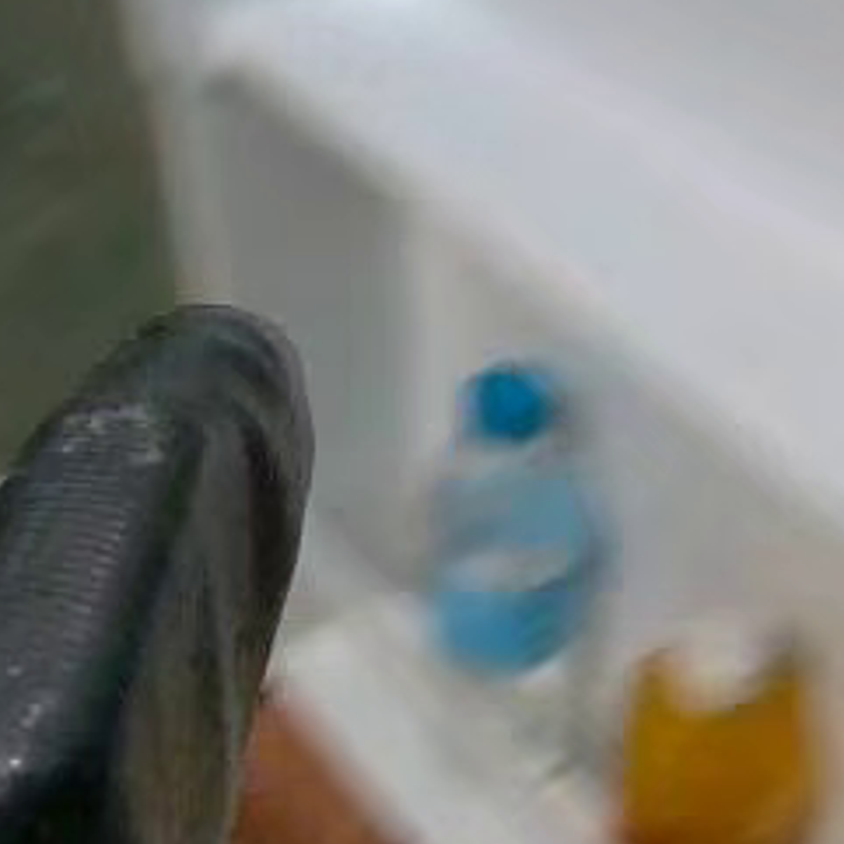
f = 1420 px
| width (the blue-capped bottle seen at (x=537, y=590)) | 6.1 cm |
